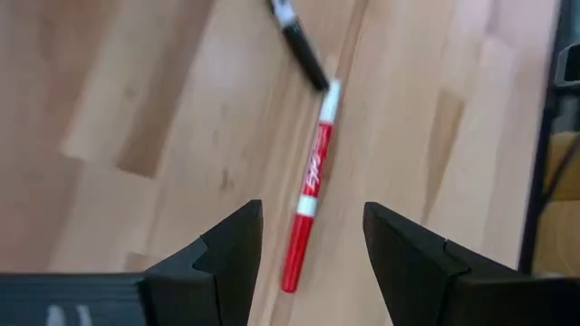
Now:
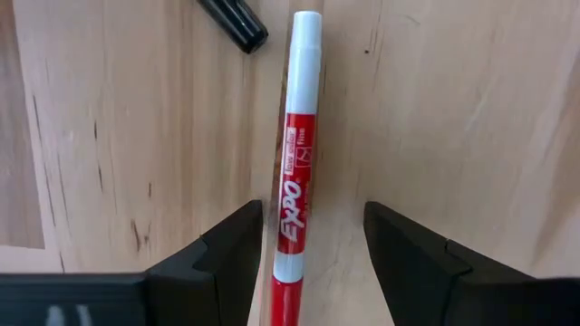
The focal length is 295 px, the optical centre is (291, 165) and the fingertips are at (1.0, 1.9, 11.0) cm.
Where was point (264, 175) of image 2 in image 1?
[308, 150]
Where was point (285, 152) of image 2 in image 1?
[316, 138]
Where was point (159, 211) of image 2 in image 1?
[244, 166]
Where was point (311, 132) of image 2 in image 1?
[329, 132]
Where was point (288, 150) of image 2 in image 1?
[317, 137]
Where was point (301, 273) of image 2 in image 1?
[314, 213]
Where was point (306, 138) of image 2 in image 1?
[327, 133]
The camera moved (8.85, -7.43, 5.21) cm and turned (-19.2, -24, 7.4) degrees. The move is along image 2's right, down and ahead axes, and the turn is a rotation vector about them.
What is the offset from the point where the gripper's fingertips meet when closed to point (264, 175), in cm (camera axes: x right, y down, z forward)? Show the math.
In image 1: (308, 150)
Lens distortion: small
With the camera's turn undone = (308, 150) rotated by (19.2, 24, -7.4) degrees = (442, 23)
Parallax in x = 442 − 264 = 178 px
Pixels from centre = 442 − 291 = 151 px
Depth = (focal length × move right − pixels from centre × move ahead) ÷ parallax = (295 × 8.85 − 151 × 5.21) ÷ 178 = (2610.75 − 786.71) ÷ 178 = 1824.04 ÷ 178 = 10.2 cm
Right of the camera = (x − centre x) × depth ÷ focal length = (264 − 291) × 10.2 ÷ 295 = -0.9 cm
Down from the camera = (y − centre y) × depth ÷ focal length = (175 − 165) × 10.2 ÷ 295 = 0.3 cm
Offset = (right, down, depth) − fingertips = (-0.9, 0.3, 10.2) − (1.0, 1.9, 11.0) = (-1.9, -1.6, -0.8) cm
Between the fingers? maybe
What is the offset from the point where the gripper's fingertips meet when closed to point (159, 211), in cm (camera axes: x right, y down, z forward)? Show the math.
In image 1: (244, 166)
Lens distortion: small
With the camera's turn undone = (244, 166) rotated by (19.2, 24, -7.4) degrees = (365, 59)
Parallax in x = 365 − 159 = 206 px
Pixels from centre = 365 − 291 = 74 px
Depth = (focal length × move right − pixels from centre × move ahead) ÷ parallax = (295 × 8.85 − 74 × 5.21) ÷ 206 = (2610.75 − 385.54) ÷ 206 = 2225.21 ÷ 206 = 10.8 cm
Right of the camera = (x − centre x) × depth ÷ focal length = (159 − 291) × 10.8 ÷ 295 = -4.8 cm
Down from the camera = (y − centre y) × depth ÷ focal length = (211 − 165) × 10.8 ÷ 295 = 1.7 cm
Offset = (right, down, depth) − fingertips = (-4.8, 1.7, 10.8) − (1.0, 1.9, 11.0) = (-5.8, -0.2, -0.2) cm
Between the fingers? no
